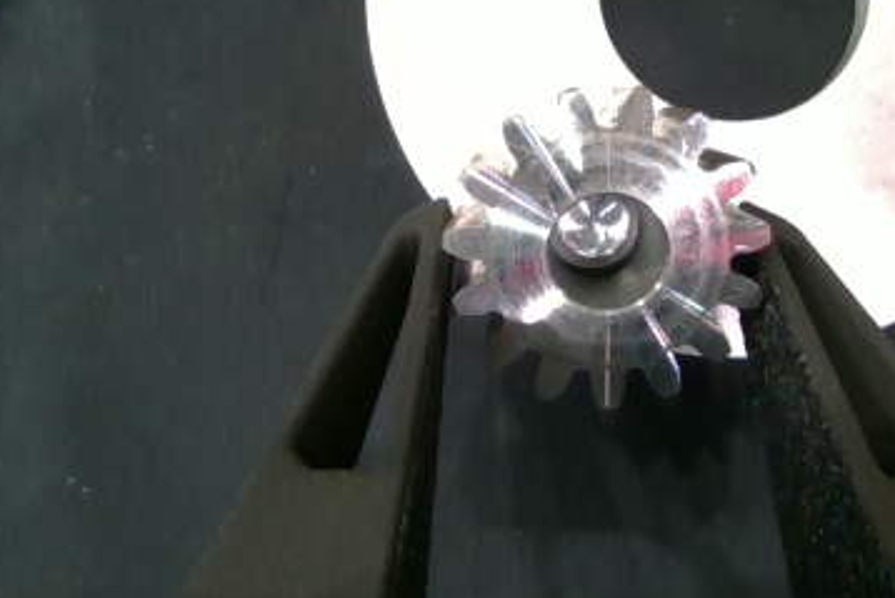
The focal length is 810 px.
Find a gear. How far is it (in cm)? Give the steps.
Position in the image: (598, 231)
Edge pixels: (502, 127), (708, 356)
Apparent size = sqrt((708 - 502)^2 + (356 - 127)^2) = 308 px
True size ≈ 4.0 cm
Depth = focal length * true size / apparent size = 810 * 4.0 / 308 = 10.5 cm
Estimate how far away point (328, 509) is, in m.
0.072
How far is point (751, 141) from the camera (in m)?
0.150
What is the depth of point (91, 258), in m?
0.156
